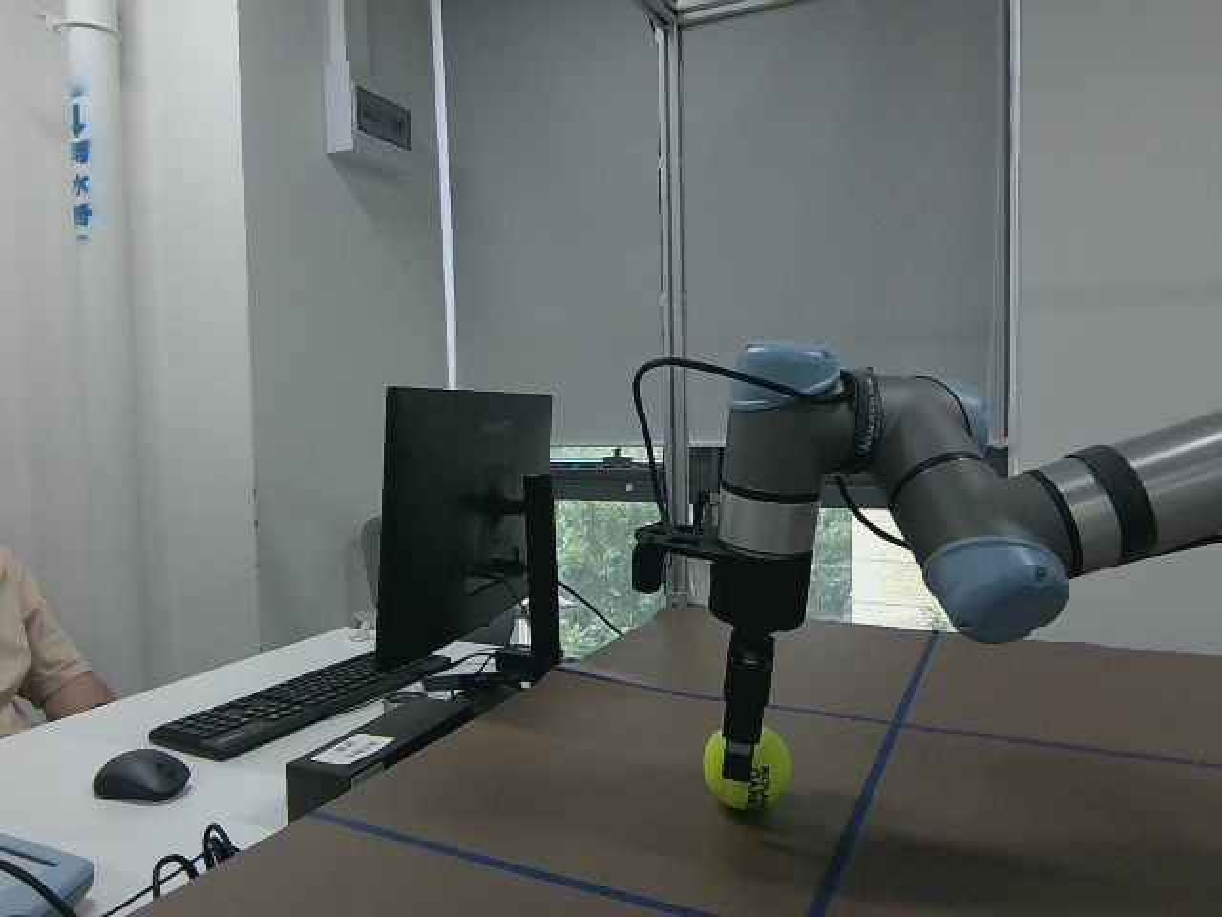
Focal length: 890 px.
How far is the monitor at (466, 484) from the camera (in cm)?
114.2
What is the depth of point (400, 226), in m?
2.712
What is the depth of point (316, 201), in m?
2.394
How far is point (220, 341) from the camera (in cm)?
221.1
